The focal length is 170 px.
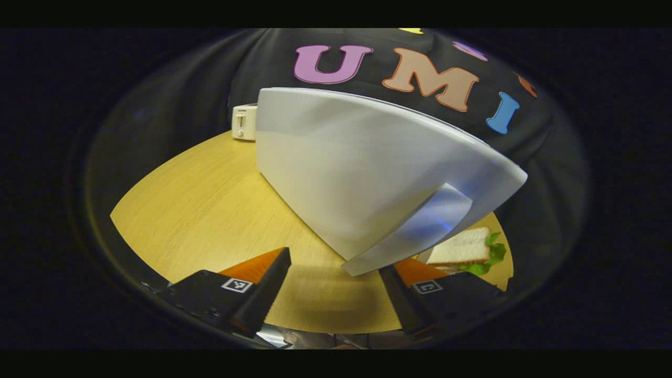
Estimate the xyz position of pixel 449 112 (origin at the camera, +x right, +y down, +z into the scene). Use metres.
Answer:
(0.433, -0.345, 0.469)

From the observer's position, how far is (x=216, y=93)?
0.49 m

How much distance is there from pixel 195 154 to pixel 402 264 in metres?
0.56

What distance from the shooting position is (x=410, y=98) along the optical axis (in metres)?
0.47

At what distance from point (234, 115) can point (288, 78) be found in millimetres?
292

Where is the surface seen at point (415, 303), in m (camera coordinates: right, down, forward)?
(0.040, 0.065, 0.060)

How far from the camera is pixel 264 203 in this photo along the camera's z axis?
0.899 ft

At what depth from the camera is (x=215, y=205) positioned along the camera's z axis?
24.5cm

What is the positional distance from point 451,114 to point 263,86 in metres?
0.79

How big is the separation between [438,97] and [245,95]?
0.81 m

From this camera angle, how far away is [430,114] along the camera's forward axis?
49.1cm

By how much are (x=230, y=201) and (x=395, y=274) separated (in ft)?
0.95

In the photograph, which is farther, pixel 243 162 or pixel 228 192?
pixel 243 162

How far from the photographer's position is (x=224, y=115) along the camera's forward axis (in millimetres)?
624

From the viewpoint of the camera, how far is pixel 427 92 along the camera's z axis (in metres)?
0.44

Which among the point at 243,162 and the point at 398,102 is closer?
the point at 243,162

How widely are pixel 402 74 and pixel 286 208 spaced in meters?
0.60

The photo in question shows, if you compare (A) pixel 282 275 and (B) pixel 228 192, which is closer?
(A) pixel 282 275

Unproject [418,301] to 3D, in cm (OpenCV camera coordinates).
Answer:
(4.1, 6.2, 5.9)

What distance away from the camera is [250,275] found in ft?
0.28

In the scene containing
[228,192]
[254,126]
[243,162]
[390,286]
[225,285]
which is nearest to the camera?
[225,285]

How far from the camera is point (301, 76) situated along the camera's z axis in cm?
50.8

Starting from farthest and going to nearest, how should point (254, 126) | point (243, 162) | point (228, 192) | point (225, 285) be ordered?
1. point (254, 126)
2. point (243, 162)
3. point (228, 192)
4. point (225, 285)
